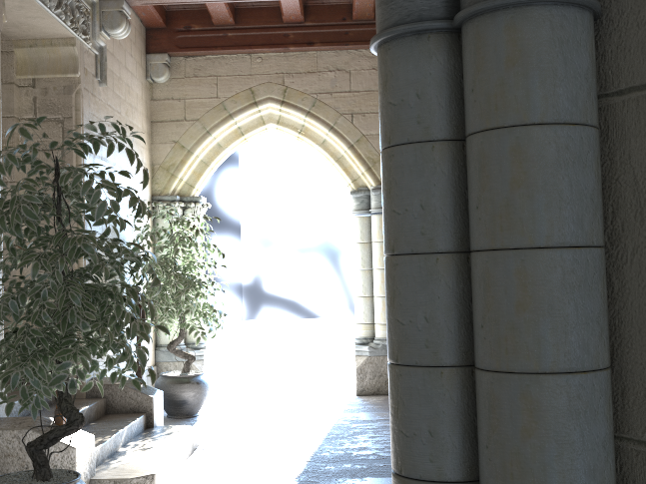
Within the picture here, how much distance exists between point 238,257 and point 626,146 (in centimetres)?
780

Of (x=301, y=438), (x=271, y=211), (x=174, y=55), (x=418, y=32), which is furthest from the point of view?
(x=271, y=211)

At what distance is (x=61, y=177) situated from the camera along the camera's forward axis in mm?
3102

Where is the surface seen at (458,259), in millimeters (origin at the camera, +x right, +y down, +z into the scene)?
(278, 37, 1813)

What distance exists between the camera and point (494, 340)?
1.69 metres

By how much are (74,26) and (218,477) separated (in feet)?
9.24

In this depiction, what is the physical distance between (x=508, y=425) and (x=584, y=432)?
14cm

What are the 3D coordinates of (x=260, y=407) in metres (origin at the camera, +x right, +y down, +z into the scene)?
(-0.49, 1.29, 6.92)

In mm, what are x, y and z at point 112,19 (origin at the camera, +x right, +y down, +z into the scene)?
(-1426, -1507, 5950)

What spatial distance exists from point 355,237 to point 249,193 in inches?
82.4

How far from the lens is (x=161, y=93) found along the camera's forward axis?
7577 millimetres

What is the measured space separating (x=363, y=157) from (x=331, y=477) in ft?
11.9

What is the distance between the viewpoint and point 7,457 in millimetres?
3874

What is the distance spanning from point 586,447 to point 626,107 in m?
0.66

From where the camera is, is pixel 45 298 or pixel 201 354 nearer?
pixel 45 298

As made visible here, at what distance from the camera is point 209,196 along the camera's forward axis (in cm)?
942

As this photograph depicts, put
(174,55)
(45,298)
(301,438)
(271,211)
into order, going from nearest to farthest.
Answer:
(45,298), (301,438), (174,55), (271,211)

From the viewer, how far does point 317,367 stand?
978cm

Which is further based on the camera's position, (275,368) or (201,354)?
(275,368)

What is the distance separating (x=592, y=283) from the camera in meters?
1.67

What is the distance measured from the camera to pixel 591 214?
1677mm

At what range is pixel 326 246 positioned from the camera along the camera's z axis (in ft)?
30.7
